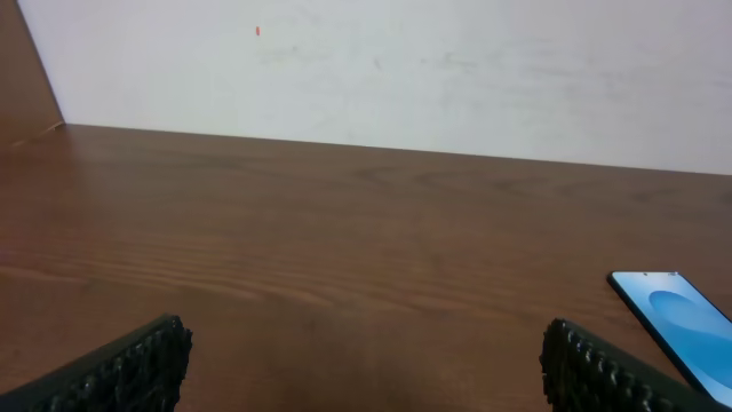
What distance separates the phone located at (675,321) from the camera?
The camera is 31.4 centimeters from the phone located at (675,321).
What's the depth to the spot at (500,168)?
Roughly 57.4 centimeters.
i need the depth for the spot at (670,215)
Somewhere near 48.5 centimeters.
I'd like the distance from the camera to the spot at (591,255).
Depth: 40.1 centimeters.
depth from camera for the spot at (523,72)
Its depth is about 54.3 centimeters.
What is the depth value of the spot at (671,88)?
The depth is 54.4 centimeters.
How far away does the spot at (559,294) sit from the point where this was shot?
Estimated at 34.5 centimeters.
